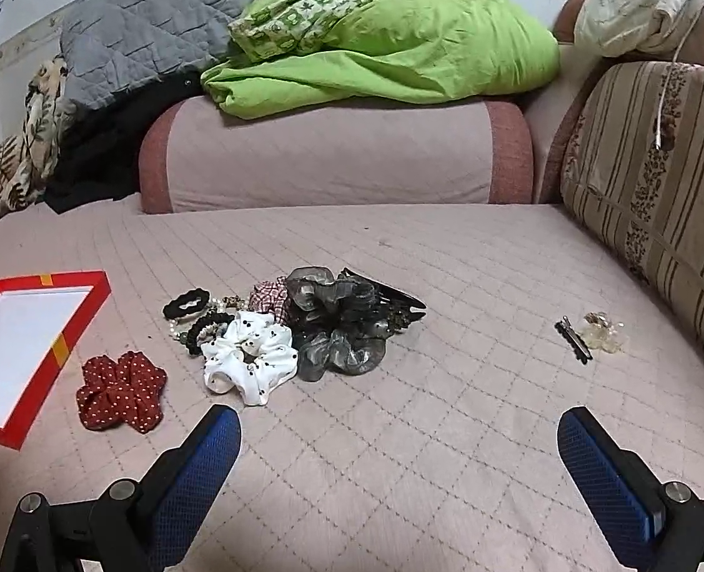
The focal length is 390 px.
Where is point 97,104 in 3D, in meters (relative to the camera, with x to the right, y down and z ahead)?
(-0.625, -0.431, 0.697)

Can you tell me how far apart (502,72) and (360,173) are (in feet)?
1.119

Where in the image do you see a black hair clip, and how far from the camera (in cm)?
[574,339], 34.2 cm

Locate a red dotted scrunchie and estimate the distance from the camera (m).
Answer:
(121,382), 0.280 m

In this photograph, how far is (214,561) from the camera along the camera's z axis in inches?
7.31

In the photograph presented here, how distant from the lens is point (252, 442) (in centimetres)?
27.2

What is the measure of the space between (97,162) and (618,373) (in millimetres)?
994

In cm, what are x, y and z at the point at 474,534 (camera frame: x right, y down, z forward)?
(7.3, 15.9, 19.8)

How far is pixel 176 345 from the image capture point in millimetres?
366

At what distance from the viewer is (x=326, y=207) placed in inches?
25.78

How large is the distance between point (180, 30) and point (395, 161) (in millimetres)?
581

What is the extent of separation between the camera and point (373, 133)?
649 mm

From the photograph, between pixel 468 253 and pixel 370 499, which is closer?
pixel 370 499

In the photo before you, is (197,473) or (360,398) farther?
(360,398)

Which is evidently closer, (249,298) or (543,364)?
(543,364)

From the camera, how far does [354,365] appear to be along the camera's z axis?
1.057 ft

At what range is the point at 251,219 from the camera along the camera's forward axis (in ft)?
2.038

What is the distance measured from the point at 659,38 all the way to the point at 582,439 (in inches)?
24.98

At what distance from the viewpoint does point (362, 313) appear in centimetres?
31.9
